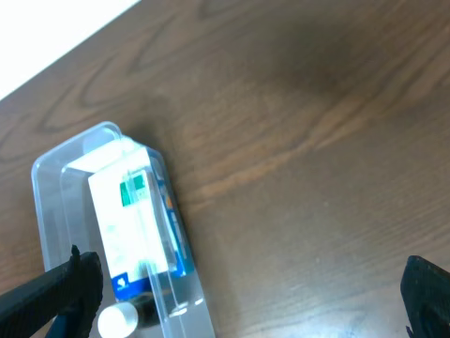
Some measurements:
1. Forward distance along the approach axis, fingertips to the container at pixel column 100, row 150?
Still 11 in.
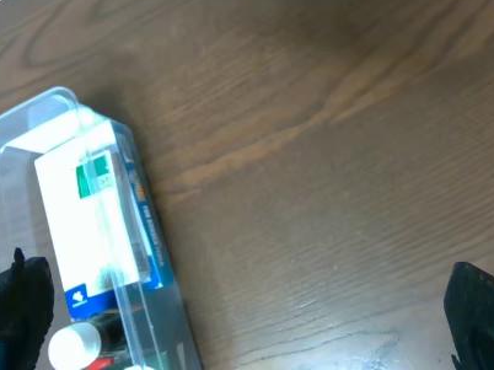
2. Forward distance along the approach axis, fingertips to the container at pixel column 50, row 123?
Still 11 in.
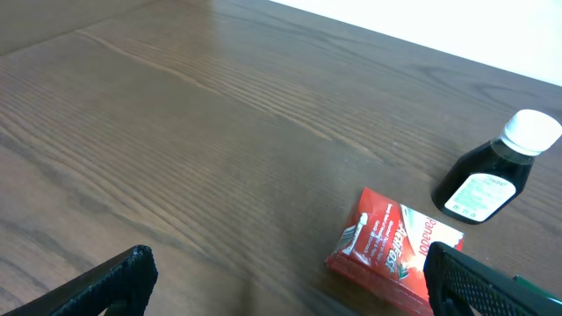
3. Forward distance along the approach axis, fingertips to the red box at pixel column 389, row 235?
Still 4 in.
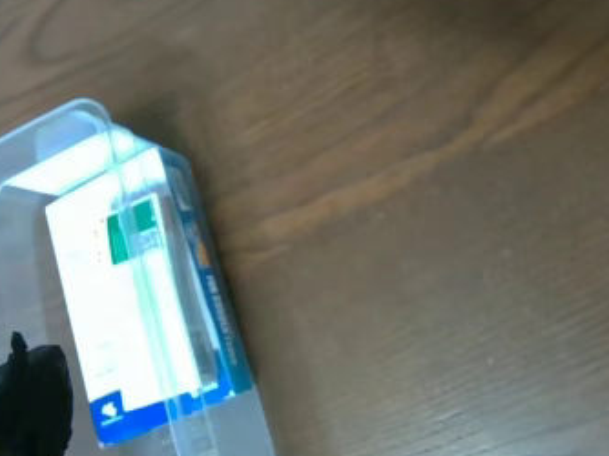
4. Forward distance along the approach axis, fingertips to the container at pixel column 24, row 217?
Still 11 in.
